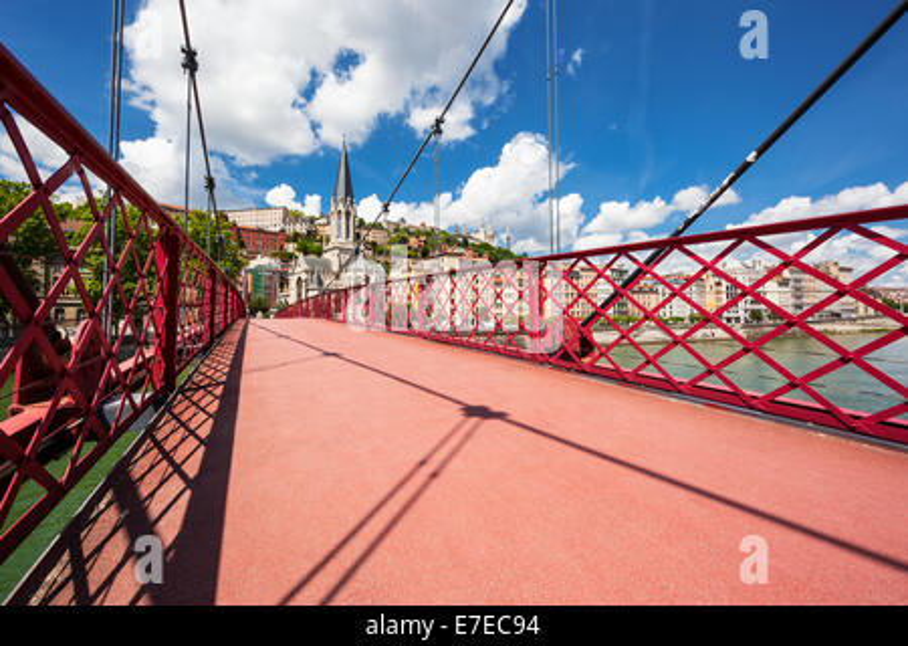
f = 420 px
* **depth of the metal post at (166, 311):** 3.08 m
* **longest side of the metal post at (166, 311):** 1.15 m
